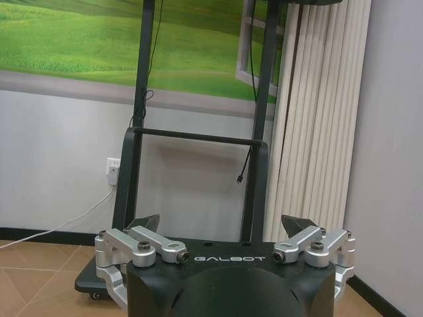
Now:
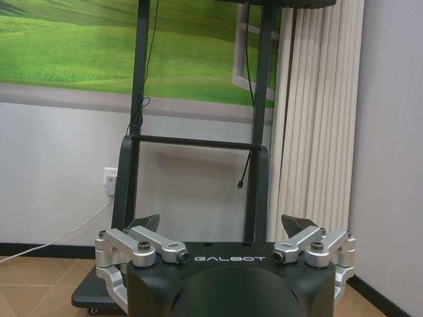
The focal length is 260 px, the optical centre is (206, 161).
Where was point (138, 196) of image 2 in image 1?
[139, 187]
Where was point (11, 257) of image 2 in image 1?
[16, 241]
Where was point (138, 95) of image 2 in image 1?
[142, 88]
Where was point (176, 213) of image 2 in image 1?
[176, 204]
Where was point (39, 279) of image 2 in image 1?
[44, 263]
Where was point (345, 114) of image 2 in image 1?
[346, 112]
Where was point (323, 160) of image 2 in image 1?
[322, 157]
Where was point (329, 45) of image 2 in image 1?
[334, 43]
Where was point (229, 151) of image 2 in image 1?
[229, 145]
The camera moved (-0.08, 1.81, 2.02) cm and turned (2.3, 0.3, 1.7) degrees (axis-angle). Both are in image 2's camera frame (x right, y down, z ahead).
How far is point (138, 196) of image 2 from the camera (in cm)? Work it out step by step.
Match in image 1: (139, 187)
Lens distortion: small
Corrected for the turn = (139, 187) rotated by (-2.3, -0.3, -1.7) degrees = (138, 200)
Disparity in y = 200 - 196 = 4 px, too small to triangulate
Depth ~ 120.1 cm
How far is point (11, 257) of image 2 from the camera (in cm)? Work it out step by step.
Match in image 1: (16, 241)
Lens distortion: small
Corrected for the turn = (16, 241) rotated by (-2.3, -0.3, -1.7) degrees = (14, 259)
Disparity in x = 14 - 11 = 3 px, too small to triangulate
Depth ~ 113.9 cm
